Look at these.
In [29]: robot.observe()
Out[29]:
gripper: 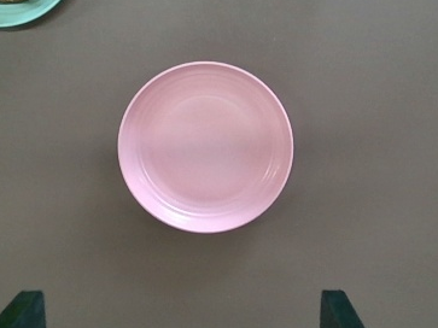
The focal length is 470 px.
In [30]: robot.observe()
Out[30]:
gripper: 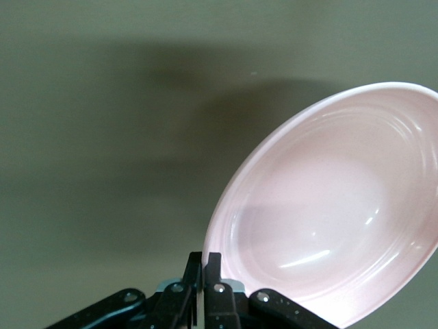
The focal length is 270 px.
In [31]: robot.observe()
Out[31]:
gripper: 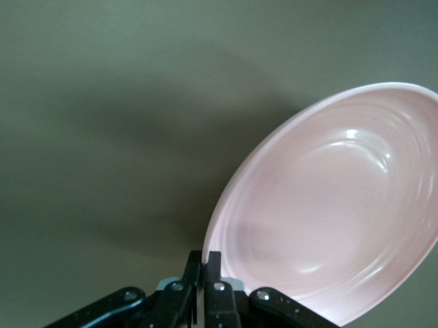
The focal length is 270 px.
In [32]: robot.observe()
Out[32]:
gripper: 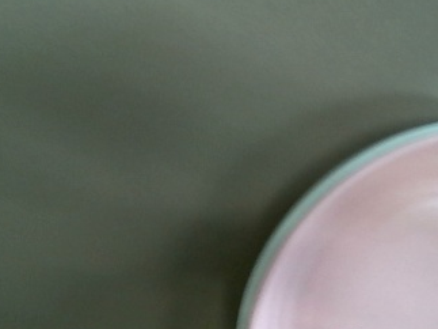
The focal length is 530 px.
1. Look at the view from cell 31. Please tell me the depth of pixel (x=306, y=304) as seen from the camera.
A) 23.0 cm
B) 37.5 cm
A
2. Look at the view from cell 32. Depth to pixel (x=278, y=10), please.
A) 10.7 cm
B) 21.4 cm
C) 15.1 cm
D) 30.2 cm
B
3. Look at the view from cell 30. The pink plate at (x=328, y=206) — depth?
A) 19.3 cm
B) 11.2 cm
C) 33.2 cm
A
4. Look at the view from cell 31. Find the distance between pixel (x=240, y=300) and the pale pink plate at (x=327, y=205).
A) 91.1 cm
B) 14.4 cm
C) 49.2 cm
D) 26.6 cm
B
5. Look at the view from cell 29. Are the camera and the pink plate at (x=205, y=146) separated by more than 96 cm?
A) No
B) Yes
A
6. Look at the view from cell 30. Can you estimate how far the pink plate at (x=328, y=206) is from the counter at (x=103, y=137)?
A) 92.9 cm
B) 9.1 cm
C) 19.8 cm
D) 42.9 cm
C
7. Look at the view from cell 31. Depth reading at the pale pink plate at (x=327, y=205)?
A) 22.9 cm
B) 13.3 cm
A
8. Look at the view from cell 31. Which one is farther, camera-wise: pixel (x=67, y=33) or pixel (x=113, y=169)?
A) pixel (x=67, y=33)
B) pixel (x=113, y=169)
B
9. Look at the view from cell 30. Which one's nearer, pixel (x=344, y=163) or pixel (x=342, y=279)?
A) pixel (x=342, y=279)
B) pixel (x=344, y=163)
B
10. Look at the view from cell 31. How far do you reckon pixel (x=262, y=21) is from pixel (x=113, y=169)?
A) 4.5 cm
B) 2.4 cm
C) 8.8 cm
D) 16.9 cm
D
